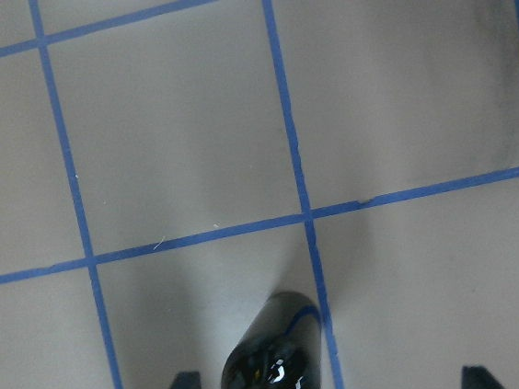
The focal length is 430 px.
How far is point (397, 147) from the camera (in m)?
0.428
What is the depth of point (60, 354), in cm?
47.2
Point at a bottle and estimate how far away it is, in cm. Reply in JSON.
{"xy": [271, 382], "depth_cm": 27.9}
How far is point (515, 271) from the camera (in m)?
0.429
